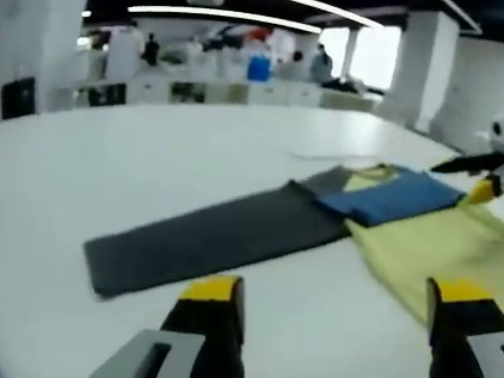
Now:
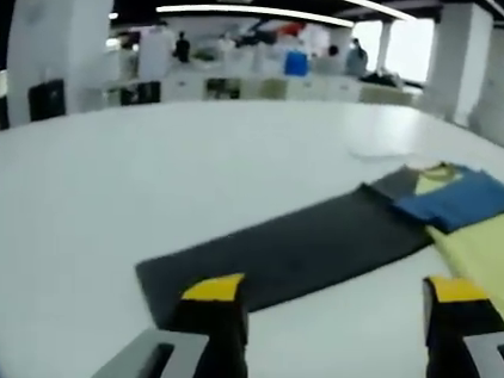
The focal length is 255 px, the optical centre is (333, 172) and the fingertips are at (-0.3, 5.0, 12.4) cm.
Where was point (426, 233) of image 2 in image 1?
[344, 226]
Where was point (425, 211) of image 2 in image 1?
[349, 206]
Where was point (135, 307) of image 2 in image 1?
[81, 288]
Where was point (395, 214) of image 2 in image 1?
[319, 208]
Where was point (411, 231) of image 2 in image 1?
[331, 224]
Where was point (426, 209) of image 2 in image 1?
[351, 204]
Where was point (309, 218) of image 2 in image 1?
[236, 210]
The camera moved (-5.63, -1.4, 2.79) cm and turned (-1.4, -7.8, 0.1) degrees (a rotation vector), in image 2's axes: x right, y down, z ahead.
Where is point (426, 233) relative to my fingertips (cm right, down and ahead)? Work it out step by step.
In image 1: (344, 226)
Lens distortion: too large to triangulate
Estimated depth ≈ 29.9 cm
Right of the camera ≈ 11.8 cm
Down from the camera ≈ 7.7 cm
From the fingertips = (right, down, depth) - fingertips = (11.8, 7.7, 29.9) - (-0.3, 5.0, 12.4) = (12.1, 2.7, 17.5) cm
Between the fingers? no
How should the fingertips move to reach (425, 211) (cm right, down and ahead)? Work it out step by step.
In image 1: (349, 206)
Lens distortion: too large to triangulate
Estimated depth ≈ 33.6 cm
Right of the camera ≈ 12.9 cm
Down from the camera ≈ 5.5 cm
From the fingertips = (right, down, depth) - fingertips = (12.9, 5.5, 33.6) - (-0.3, 5.0, 12.4) = (13.2, 0.5, 21.2) cm
Between the fingers? no
